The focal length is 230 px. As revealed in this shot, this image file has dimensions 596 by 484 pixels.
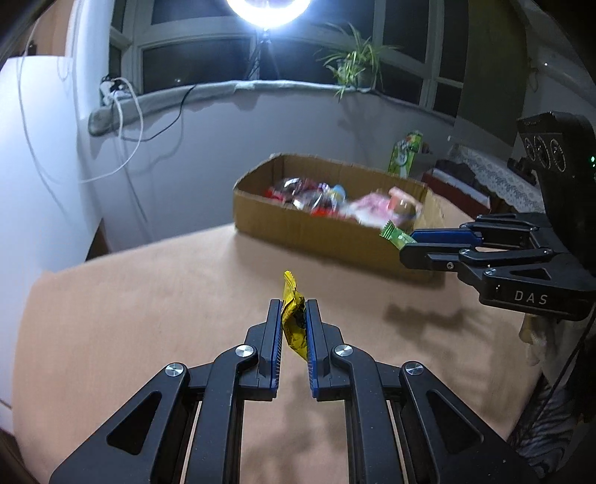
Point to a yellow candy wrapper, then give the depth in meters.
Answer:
(292,319), 0.108 meters

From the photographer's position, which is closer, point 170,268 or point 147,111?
point 170,268

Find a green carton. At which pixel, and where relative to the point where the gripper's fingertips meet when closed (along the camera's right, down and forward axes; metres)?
(405, 152), offset (0.456, -0.418, 0.665)

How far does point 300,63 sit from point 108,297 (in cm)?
78.2

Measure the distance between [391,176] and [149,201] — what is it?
64.3 cm

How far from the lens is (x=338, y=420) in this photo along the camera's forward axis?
0.439 feet

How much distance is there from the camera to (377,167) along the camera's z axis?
88.1 cm

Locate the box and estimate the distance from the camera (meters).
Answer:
[317,231], 0.242 meters

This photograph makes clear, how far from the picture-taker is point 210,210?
2.282 feet

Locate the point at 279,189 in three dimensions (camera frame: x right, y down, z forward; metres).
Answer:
(-0.021, -0.085, 0.329)

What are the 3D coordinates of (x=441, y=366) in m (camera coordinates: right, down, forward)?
(0.142, 0.114, 0.163)

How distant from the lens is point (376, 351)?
18.1 centimetres

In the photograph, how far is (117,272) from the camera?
0.722 feet

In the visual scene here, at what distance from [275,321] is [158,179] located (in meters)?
0.65

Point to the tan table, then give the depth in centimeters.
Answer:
[148,317], 18.6 centimeters

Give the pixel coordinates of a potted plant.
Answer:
[354,63]

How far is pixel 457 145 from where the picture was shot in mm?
950

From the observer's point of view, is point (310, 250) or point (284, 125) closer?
point (310, 250)

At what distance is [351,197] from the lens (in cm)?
37.8

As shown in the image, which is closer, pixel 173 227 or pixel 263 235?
pixel 263 235

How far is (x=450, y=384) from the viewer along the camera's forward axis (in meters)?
0.15

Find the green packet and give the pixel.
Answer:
(395,234)

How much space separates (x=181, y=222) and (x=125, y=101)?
42.4 cm
